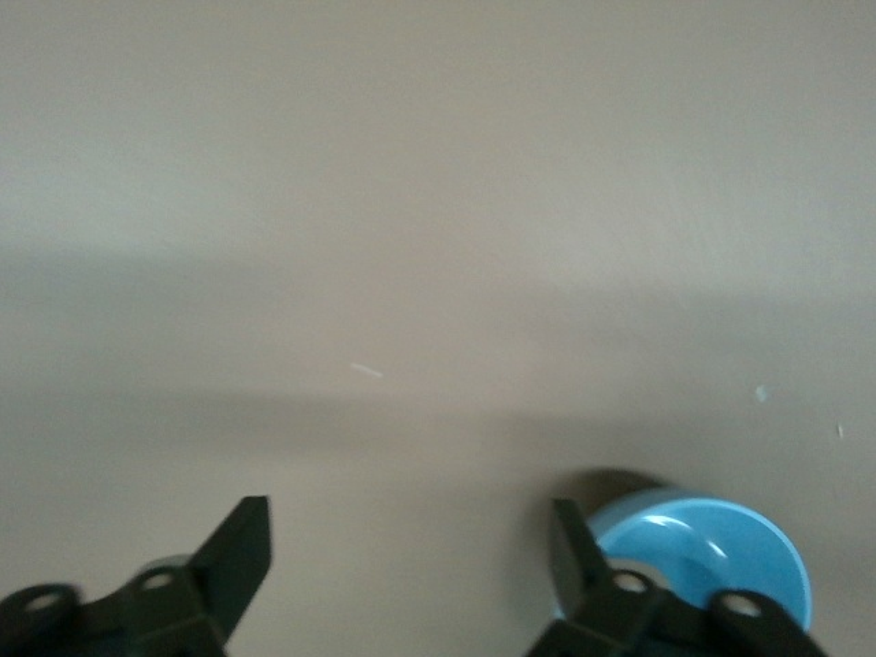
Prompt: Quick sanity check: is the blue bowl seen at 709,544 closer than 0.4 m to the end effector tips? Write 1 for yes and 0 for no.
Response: 1

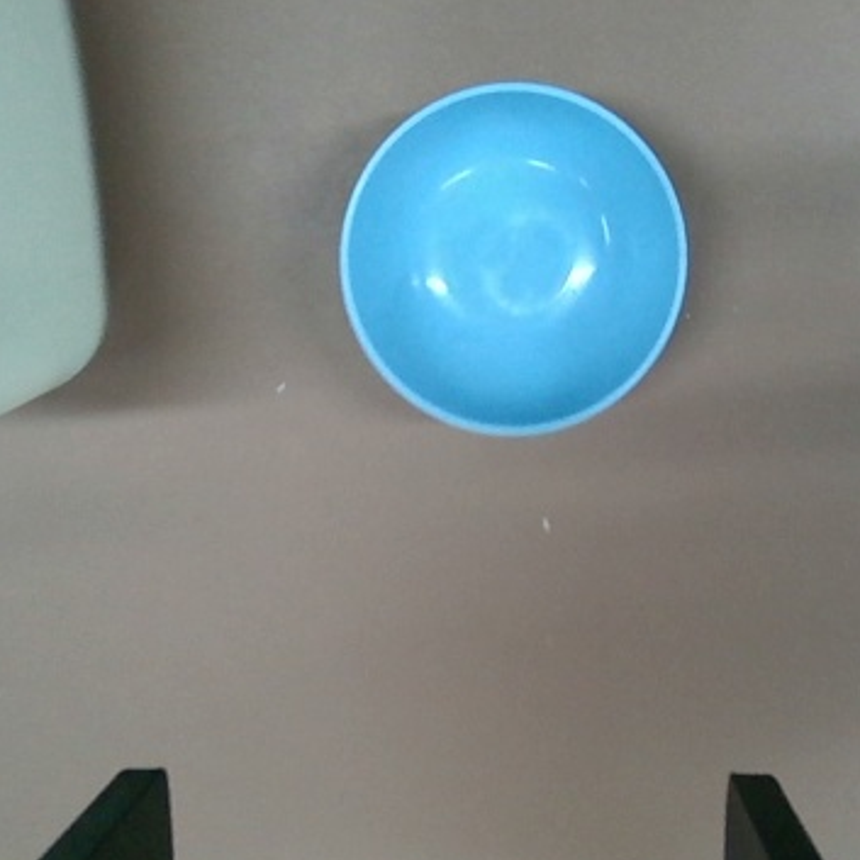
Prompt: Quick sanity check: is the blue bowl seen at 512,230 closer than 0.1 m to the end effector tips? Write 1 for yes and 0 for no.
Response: 0

